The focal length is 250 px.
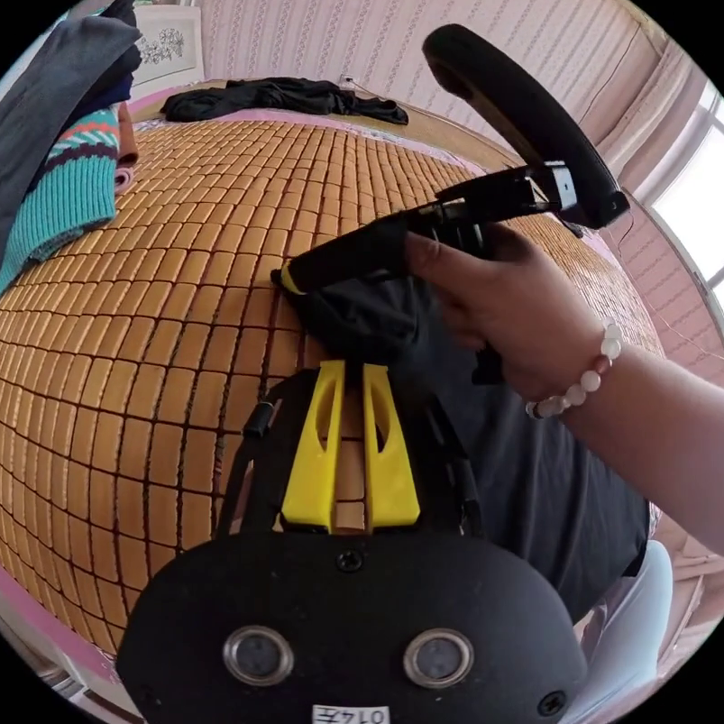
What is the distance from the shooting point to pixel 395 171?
1.374 ft

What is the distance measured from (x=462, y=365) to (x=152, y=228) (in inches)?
14.99

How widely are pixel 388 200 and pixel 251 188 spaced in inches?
8.06

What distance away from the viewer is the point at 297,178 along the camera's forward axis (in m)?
0.32

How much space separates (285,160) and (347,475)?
1.545 ft

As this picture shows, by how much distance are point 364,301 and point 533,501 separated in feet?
0.81

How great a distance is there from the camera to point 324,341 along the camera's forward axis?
0.21 m

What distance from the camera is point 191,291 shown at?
0.20 m

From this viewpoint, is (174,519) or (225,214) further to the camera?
(225,214)

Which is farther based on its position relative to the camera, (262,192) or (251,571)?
(262,192)

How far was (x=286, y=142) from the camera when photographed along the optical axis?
37.6cm

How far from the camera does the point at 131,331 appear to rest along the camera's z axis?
16.4 centimetres

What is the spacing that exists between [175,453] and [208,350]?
3.26 inches

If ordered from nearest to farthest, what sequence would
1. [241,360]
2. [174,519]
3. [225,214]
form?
[174,519] → [241,360] → [225,214]

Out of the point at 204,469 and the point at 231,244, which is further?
the point at 231,244

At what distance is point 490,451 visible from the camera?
0.20 metres

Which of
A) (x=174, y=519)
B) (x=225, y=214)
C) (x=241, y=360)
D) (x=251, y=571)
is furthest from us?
(x=225, y=214)

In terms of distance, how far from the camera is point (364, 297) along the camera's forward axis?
0.23 metres

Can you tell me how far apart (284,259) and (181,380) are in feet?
0.50

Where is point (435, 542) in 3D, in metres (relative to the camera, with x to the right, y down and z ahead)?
(0.017, 0.042, 0.049)

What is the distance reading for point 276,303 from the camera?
21.5cm

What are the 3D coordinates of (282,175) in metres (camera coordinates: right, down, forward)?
(-0.119, -0.283, 0.312)

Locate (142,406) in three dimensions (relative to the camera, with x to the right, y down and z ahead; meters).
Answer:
(-0.164, 0.033, 0.145)
